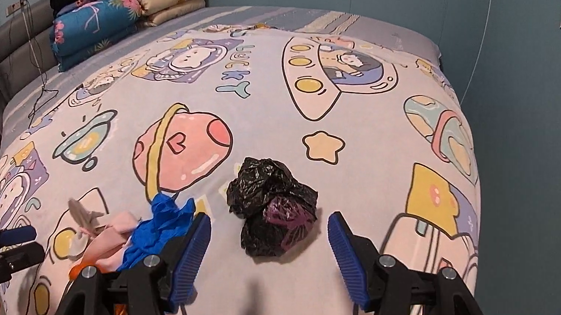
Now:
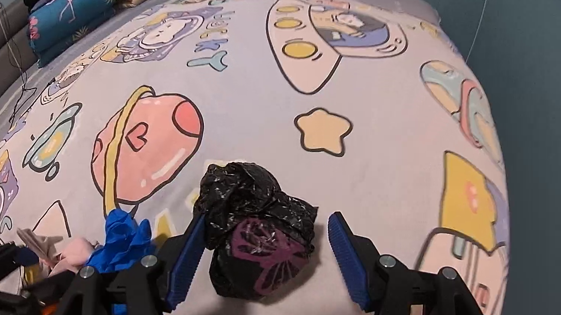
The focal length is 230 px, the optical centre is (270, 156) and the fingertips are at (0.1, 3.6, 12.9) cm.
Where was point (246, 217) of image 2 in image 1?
[276, 195]
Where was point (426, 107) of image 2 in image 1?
[404, 132]
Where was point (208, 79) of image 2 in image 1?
[234, 104]
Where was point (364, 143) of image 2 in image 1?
[352, 156]
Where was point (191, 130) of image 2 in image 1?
[222, 141]
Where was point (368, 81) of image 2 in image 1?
[360, 112]
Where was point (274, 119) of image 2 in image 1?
[287, 137]
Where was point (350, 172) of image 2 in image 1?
[341, 174]
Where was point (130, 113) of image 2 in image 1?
[168, 124]
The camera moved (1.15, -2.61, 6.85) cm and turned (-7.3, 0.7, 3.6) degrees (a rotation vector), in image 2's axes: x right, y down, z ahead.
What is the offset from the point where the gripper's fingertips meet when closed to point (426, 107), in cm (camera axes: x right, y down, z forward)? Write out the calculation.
Match in image 1: (404, 132)
Lens distortion: too large to triangulate
Estimated depth ~ 18.3 cm
Right of the camera ~ 15.3 cm
Down from the camera ~ -4.8 cm
From the fingertips = (right, down, depth) - fingertips = (15.3, -4.8, 18.3) - (0.1, 3.6, 12.9) = (15.2, -8.4, 5.4) cm
Would the fingertips close on that exact spot? no
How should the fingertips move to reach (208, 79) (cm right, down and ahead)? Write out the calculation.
Match in image 1: (234, 104)
Lens distortion: too large to triangulate
Estimated depth ~ 26.6 cm
Right of the camera ~ -7.7 cm
Down from the camera ~ -9.6 cm
From the fingertips = (right, down, depth) - fingertips = (-7.7, -9.6, 26.6) - (0.1, 3.6, 12.9) = (-7.8, -13.2, 13.7) cm
Would the fingertips close on that exact spot? no
